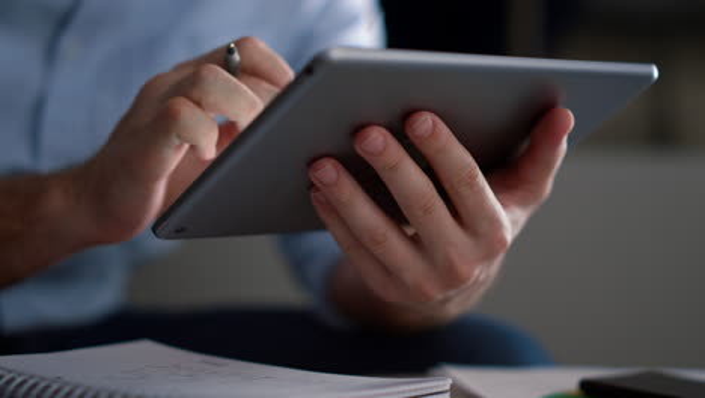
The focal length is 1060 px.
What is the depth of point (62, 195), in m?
0.62
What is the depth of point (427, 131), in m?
0.49
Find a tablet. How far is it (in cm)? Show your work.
Pixel: (384, 98)
Endpoints: (154, 225), (651, 67)
Size in pixels = √((651 − 154)² + (225 − 67)²) = 522 px
Physical size ≈ 24.0 cm
Distance = focal length × physical size / size in pixels = 1060 × 24.0 / 522 = 48.7 cm
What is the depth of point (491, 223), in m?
0.53
